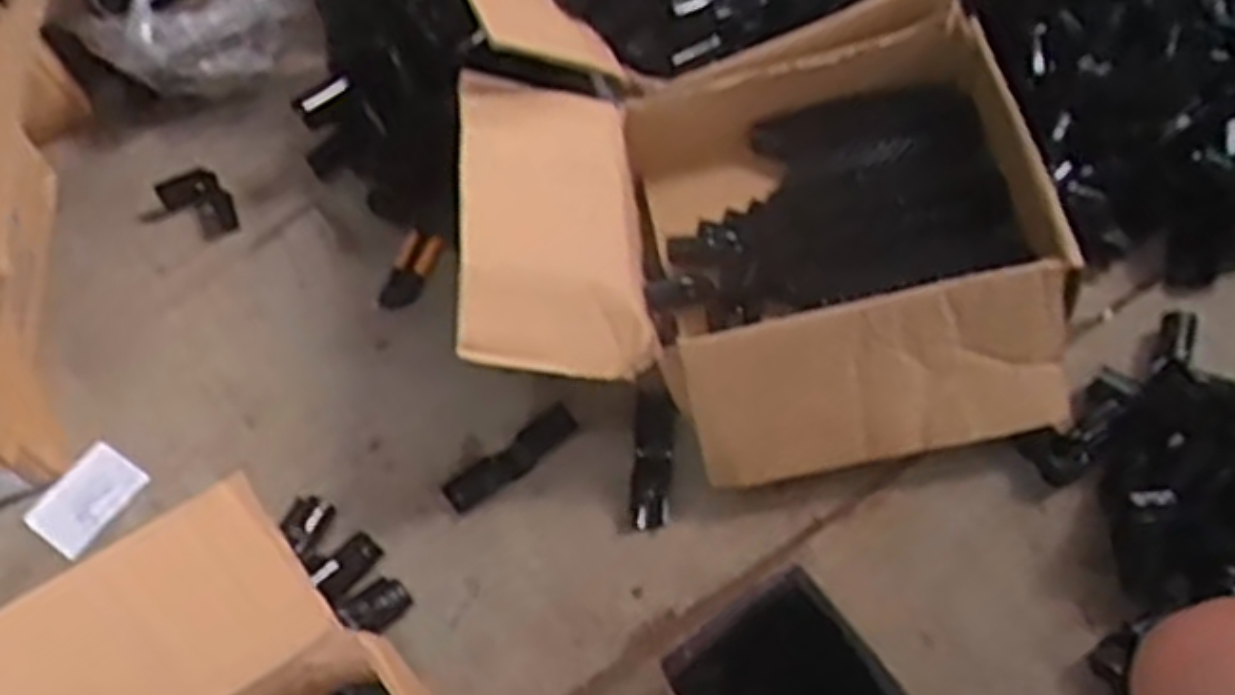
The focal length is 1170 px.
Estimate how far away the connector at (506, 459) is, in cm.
99.8
